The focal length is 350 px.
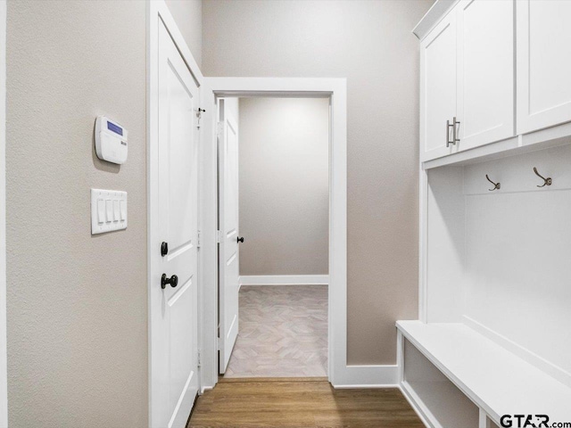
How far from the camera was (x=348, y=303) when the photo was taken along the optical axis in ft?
7.60

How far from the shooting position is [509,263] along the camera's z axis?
5.75ft

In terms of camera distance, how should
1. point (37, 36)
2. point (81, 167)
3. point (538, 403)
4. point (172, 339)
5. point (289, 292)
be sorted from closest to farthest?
point (37, 36) → point (81, 167) → point (538, 403) → point (172, 339) → point (289, 292)

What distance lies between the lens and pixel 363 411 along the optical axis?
204 cm

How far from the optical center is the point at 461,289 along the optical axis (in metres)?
2.21

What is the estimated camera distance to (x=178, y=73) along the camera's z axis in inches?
66.8

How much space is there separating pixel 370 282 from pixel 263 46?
1729mm

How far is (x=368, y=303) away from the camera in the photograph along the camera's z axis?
2320 millimetres

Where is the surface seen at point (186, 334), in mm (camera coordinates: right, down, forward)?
(-543, 666, 1904)

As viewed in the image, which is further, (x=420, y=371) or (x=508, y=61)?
(x=420, y=371)

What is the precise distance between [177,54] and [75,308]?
4.26ft

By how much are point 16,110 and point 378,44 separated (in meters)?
2.22

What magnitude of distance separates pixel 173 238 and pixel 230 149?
54.9 inches

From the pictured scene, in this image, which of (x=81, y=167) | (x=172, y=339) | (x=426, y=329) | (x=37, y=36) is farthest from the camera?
(x=426, y=329)

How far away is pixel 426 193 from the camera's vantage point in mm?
2240

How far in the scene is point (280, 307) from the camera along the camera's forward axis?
415cm

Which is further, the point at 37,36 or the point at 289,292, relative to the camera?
the point at 289,292

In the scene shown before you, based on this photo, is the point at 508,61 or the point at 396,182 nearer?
the point at 508,61

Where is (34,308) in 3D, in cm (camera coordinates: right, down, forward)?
(-49, 19, 68)

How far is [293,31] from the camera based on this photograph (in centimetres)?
231

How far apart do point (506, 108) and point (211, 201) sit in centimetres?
168

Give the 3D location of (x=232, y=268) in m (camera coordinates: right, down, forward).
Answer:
(-0.43, 0.45, 2.81)

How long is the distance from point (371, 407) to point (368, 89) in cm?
201
